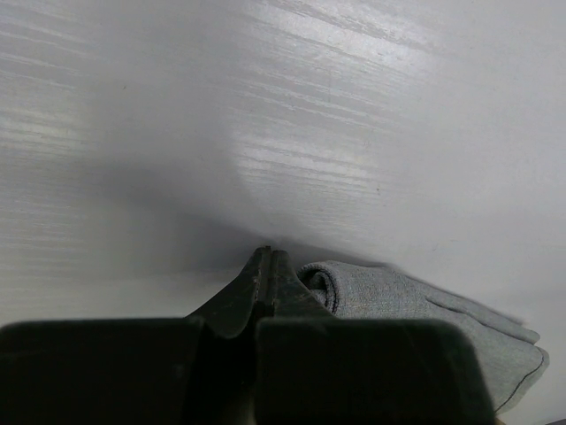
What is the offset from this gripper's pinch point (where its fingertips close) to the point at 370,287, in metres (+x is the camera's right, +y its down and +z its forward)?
(0.046, 0.017, 0.014)

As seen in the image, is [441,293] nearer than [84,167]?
No

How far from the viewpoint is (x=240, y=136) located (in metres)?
0.117

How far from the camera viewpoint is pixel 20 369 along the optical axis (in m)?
0.031

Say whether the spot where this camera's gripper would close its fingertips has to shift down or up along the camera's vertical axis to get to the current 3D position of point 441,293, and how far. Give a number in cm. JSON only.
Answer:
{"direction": "down", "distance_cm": 3.0}

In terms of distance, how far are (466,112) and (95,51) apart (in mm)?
136

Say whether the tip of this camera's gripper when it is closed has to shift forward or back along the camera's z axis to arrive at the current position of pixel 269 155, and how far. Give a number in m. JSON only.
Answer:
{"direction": "back", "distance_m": 0.025}

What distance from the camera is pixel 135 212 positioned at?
120 mm

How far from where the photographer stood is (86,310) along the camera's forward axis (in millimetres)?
135

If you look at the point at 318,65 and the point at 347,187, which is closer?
the point at 318,65

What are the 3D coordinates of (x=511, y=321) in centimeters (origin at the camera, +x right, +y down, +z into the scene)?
(17.6, 8.1, 26.6)

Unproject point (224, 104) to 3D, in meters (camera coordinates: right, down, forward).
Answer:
(-0.019, -0.036, 0.109)

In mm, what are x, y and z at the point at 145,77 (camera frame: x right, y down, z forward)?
(-40, -40, 98)

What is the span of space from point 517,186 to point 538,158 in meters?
0.016

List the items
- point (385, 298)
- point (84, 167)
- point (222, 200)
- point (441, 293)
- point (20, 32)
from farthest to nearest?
point (441, 293)
point (385, 298)
point (222, 200)
point (84, 167)
point (20, 32)

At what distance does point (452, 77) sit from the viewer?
0.131 metres

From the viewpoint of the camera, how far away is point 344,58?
11.4 centimetres

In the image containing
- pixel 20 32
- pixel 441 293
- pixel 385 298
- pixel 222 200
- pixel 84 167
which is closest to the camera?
pixel 20 32

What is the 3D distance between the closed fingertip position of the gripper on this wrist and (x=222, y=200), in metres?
0.036

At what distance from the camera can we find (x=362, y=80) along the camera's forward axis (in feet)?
0.393

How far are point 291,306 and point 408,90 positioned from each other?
0.304ft

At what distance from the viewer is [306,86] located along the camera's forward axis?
11.5 centimetres

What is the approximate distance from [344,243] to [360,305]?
0.095ft

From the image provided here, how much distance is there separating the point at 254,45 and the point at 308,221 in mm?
72

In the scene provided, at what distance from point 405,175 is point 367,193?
0.062 ft

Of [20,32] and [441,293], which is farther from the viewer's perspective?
[441,293]

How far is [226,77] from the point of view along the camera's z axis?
4.14 inches
